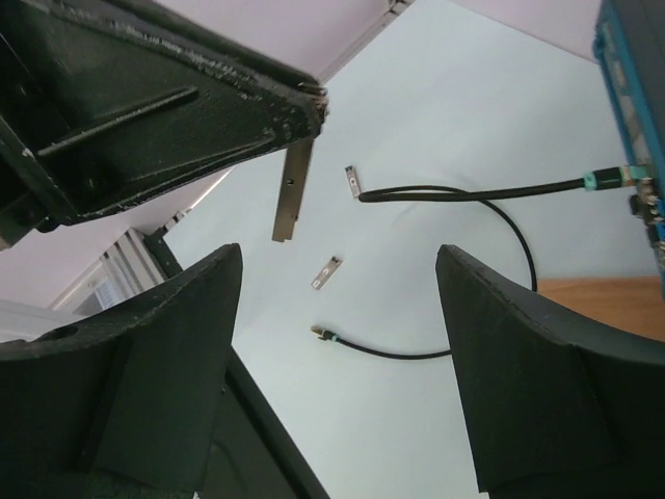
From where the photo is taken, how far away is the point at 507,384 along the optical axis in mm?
88

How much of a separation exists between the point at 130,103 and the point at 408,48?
24.91 inches

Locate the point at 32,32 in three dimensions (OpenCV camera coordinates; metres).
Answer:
(-0.086, -0.062, 0.114)

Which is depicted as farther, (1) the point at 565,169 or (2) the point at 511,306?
(1) the point at 565,169

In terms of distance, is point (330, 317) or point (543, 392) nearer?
point (543, 392)

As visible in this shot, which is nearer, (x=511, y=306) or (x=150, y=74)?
(x=511, y=306)

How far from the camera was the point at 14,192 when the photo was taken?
12.7 centimetres

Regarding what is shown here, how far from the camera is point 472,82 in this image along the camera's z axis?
58.5cm

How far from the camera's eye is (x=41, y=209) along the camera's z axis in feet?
0.433

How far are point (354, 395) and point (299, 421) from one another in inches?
2.92

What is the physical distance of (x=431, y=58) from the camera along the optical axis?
2.077ft

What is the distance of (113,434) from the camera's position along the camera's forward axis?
0.233ft

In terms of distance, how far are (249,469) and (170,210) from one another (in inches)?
17.31

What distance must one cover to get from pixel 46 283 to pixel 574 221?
77.9 cm

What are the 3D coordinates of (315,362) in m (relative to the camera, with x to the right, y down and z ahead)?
(-0.027, 0.135, 0.502)

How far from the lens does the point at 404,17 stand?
69.5 centimetres

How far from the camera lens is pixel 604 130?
483mm

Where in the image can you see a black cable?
(463, 195)
